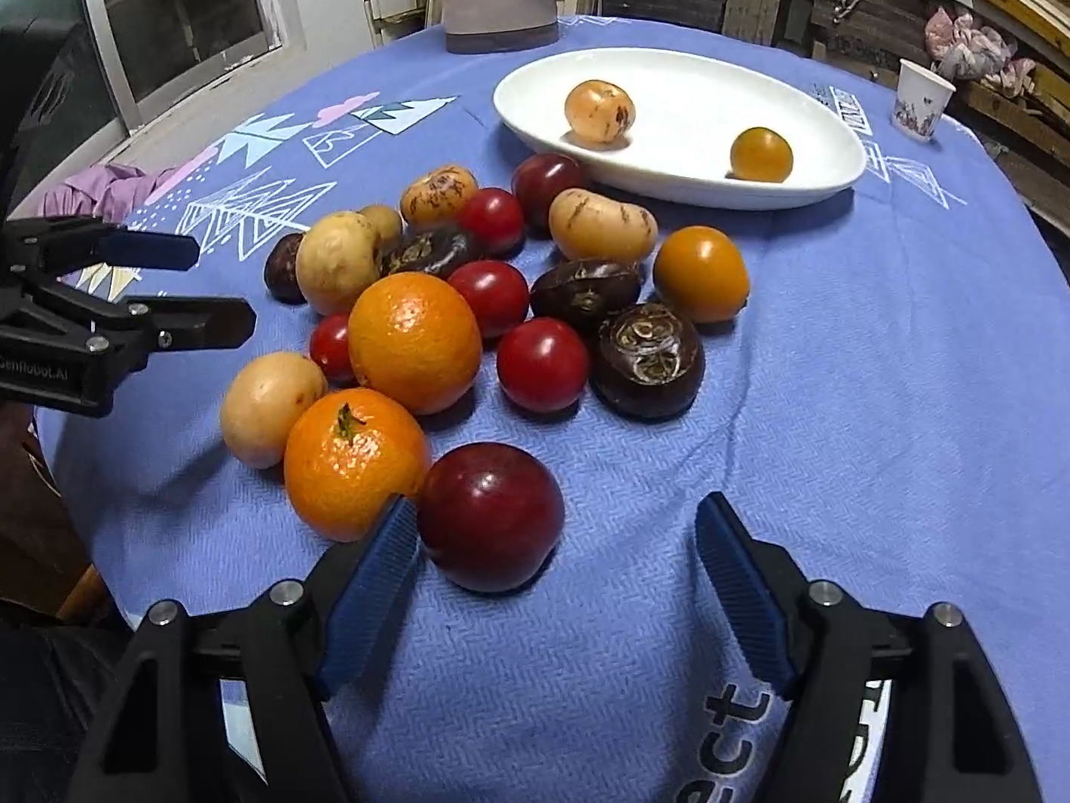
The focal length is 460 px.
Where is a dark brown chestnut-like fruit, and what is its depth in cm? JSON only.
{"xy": [646, 373], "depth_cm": 14.6}
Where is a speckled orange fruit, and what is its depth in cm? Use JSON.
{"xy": [354, 452], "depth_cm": 11.3}
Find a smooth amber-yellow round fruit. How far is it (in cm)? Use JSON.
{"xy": [759, 155], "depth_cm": 21.4}
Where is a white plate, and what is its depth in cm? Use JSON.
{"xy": [693, 101], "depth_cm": 32.4}
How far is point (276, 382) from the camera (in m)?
0.127
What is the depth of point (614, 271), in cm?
15.9
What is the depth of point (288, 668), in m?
0.050
